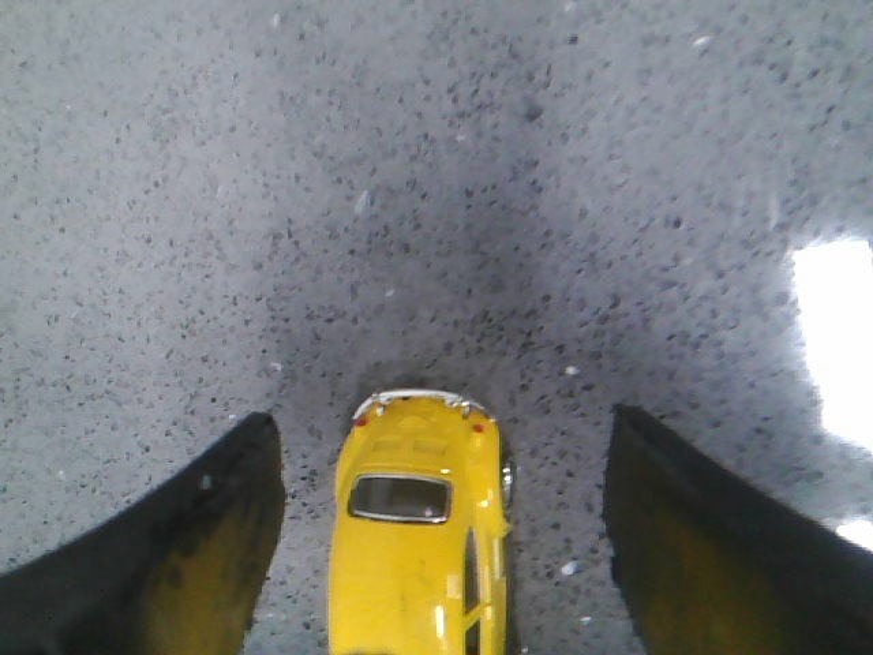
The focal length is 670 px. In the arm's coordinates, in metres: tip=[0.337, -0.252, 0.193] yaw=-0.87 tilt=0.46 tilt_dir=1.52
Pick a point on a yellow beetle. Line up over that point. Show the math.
Yellow beetle: pixel (423, 467)
Spot straight below the gripper: (510, 417)
Gap right in the picture ≈ -0.016 m
Gap up in the picture ≈ -0.008 m
Picture right, in the arm's axes = (cos(yaw), sin(yaw)) = (cos(-0.87), sin(-0.87)) = (0.645, -0.764)
Picture up, in the arm's axes = (-sin(yaw), cos(yaw)) = (0.764, 0.645)
Move = gap right × picture right + gap up × picture up = -0.016 × (0.645, -0.764) + (-0.008) × (0.764, 0.645) = (-0.016, 0.007) m
New position = tip + move = (0.337, -0.252) + (-0.016, 0.007) = (0.321, -0.245) m
Length of the move = √((-0.016)² + 0.007²) = 0.017 m
Lined up to begin with (within 0.02 m)? 0.017 < 0.02, so yes
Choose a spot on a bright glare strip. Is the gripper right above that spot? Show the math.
Bright glare strip: pixel (835, 272)
Spot straight below the gripper: (510, 417)
Gap right in the picture ≈ 0.072 m
Gap up in the picture ≈ 0.040 m
Picture right, in the arm's axes = (cos(yaw), sin(yaw)) = (cos(-0.87), sin(-0.87)) = (0.645, -0.764)
Picture up, in the arm's axes = (-sin(yaw), cos(yaw)) = (0.764, 0.645)
Move = gap right × picture right + gap up × picture up = 0.072 × (0.645, -0.764) + 0.040 × (0.764, 0.645) = (0.077, -0.029) m
New position = tip + move = (0.337, -0.252) + (0.077, -0.029) = (0.414, -0.281) m
Length of the move = √(0.077² + (-0.029)²) = 0.082 m
Lined up (within 0.02 m)? 0.082 ≥ 0.02, so no
